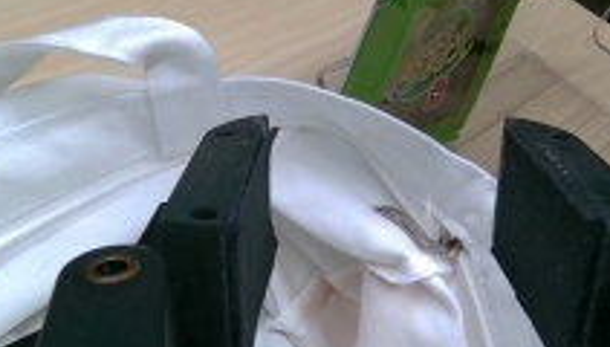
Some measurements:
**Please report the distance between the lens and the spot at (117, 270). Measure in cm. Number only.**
7.6

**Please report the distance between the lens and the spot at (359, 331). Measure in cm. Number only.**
22.3

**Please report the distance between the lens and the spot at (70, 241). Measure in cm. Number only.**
21.0

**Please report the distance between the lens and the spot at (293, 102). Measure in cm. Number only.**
21.5

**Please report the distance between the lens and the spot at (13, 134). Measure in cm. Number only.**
20.0

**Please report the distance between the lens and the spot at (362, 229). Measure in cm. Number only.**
22.2

